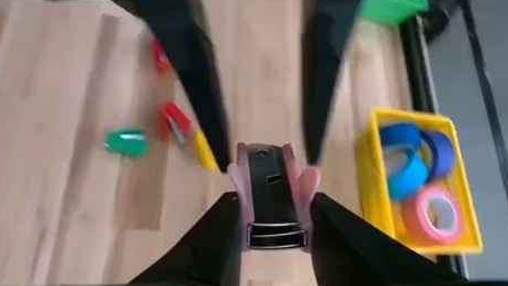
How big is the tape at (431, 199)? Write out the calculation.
Real size ≈ 6.5 cm
Edge pixels: (405, 228), (459, 205)
Size in the image = √((459 − 405)² + (228 − 205)²) = 59 px
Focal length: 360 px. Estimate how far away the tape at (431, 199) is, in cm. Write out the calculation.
Depth = focal length × real size / size in the image = 360 × 6.5 / 59 = 39.7 cm
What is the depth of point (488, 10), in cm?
216.3
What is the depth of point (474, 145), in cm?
173.5
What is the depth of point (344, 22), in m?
0.117
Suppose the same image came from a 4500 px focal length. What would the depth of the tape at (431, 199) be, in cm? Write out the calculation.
Depth = focal length × real size / size in the image = 4500 × 6.5 / 59 = 495.8 cm
